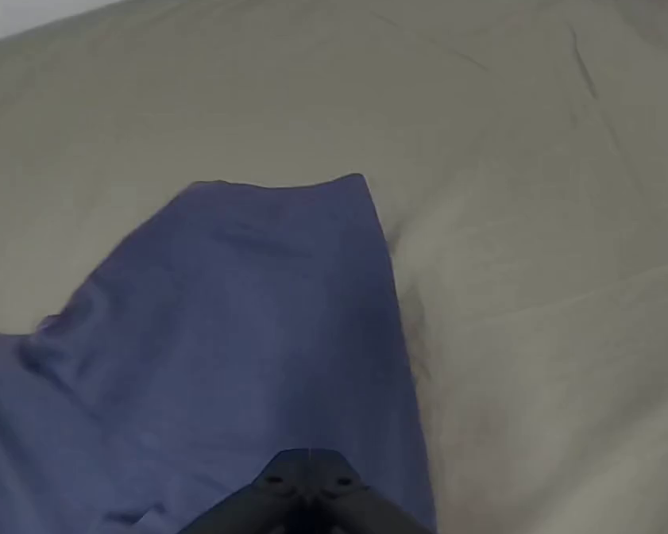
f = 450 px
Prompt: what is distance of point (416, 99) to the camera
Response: 36.6 cm

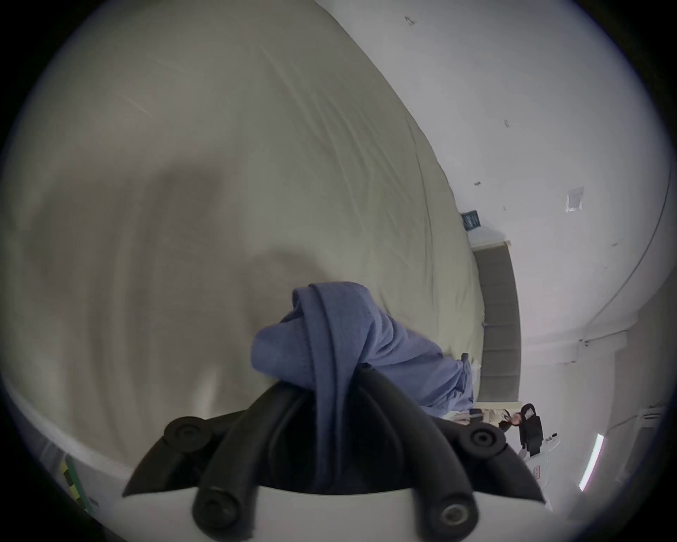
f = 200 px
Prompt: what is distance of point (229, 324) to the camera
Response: 13.7 cm

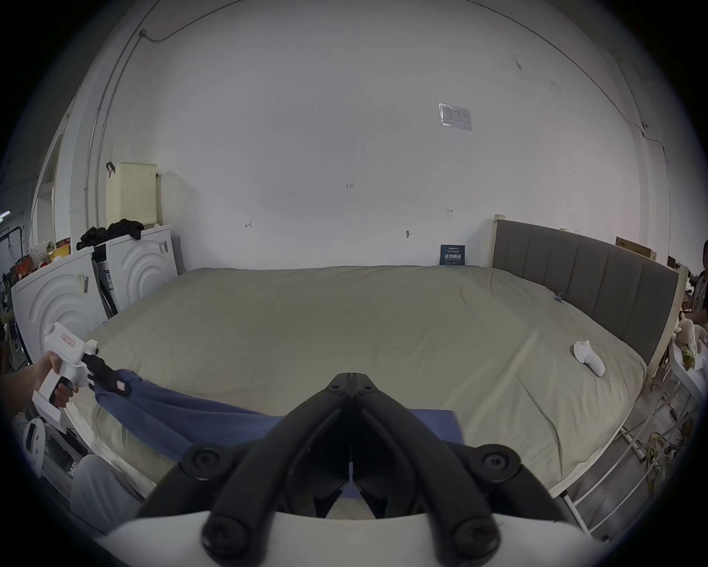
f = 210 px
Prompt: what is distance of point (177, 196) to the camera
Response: 108.3 cm

